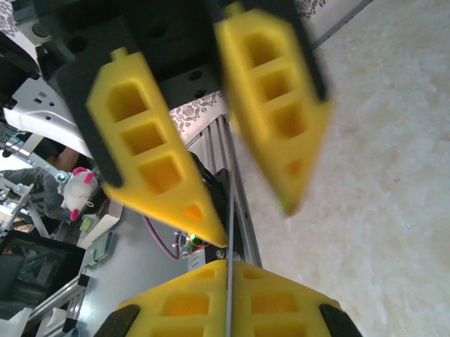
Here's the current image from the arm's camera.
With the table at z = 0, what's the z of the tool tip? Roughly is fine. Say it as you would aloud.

Twenty-three centimetres

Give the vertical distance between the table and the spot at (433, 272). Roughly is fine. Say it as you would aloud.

Zero centimetres

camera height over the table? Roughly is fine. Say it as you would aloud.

Thirty centimetres

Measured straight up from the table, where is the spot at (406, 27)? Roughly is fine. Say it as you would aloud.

Zero centimetres

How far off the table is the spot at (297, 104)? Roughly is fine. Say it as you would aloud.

Twenty-five centimetres

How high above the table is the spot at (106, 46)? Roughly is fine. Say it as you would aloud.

Thirty centimetres

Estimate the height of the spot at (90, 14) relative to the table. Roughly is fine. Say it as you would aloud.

Thirty-one centimetres

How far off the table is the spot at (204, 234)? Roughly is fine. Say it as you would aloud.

Twenty-five centimetres

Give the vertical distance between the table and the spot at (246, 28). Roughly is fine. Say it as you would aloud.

Twenty-seven centimetres

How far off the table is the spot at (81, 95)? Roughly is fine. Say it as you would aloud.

Twenty-nine centimetres

